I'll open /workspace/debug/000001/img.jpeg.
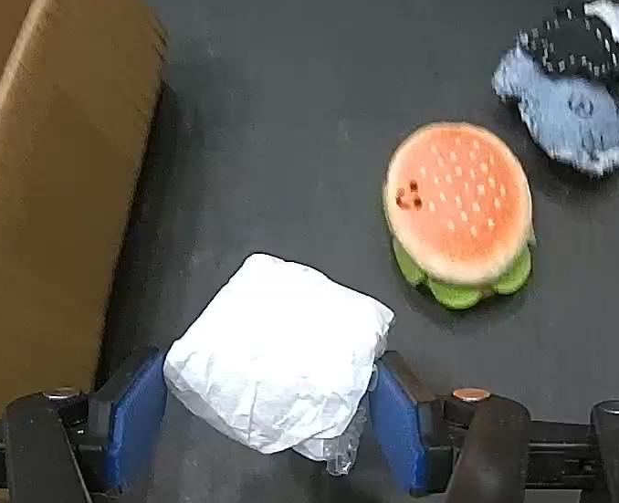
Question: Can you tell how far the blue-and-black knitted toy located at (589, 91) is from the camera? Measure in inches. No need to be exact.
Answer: Around 9 inches.

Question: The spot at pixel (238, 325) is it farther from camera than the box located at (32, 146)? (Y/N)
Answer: N

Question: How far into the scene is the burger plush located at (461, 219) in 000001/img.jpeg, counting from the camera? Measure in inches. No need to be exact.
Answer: Looks like 8 inches.

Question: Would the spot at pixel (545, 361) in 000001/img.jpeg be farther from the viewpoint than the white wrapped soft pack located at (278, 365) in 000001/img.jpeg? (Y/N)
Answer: Y

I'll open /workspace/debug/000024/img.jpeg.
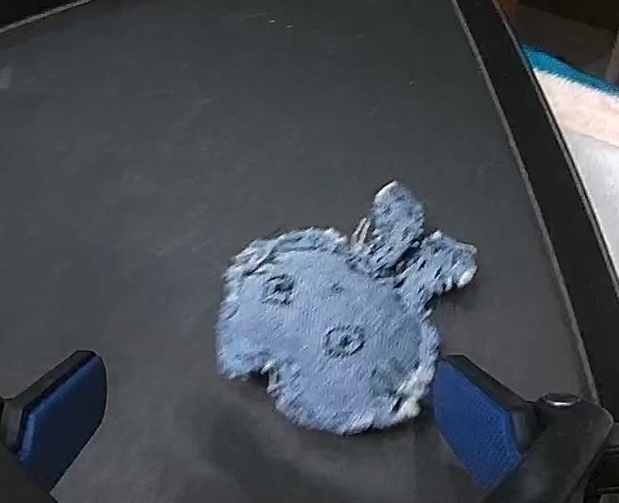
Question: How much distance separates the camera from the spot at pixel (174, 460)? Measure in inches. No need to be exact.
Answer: Its depth is about 7 inches.

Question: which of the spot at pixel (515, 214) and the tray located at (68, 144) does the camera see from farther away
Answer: Probably the tray located at (68, 144).

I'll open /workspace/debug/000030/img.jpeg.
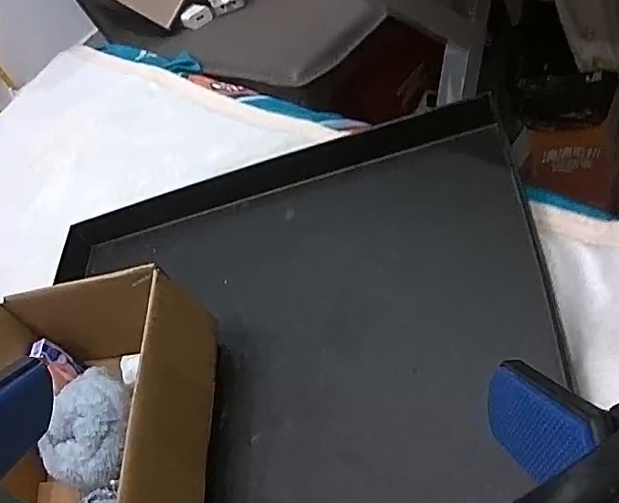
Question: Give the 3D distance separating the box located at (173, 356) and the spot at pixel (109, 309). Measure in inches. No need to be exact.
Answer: Just about 3 inches.

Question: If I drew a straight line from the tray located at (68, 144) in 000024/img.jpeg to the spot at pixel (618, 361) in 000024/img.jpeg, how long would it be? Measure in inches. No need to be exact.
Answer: Just about 8 inches.

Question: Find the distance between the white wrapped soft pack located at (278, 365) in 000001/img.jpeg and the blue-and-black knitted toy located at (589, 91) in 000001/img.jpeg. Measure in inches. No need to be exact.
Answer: approx 7 inches

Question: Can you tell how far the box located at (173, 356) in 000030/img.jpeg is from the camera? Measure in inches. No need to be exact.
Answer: Around 17 inches.

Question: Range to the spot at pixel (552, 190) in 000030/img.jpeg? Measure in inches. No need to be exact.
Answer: It's 36 inches away.

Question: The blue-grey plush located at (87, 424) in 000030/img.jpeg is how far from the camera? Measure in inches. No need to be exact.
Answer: It's about 16 inches away.

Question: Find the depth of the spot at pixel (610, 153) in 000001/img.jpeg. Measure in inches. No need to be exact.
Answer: Roughly 9 inches.

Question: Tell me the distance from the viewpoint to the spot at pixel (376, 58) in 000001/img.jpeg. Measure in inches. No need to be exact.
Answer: I'd estimate 11 inches.

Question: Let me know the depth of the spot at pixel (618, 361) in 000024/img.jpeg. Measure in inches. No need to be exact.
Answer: Depth: 6 inches.

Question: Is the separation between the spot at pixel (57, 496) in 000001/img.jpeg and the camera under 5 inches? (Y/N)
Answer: Y

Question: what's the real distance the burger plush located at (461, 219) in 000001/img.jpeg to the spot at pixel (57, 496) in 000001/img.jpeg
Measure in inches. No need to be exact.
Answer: About 6 inches.

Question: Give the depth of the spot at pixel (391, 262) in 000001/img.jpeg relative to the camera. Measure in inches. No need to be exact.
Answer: It's roughly 9 inches from the lens.

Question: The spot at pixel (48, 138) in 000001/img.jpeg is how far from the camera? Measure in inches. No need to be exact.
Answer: I'd say 8 inches.

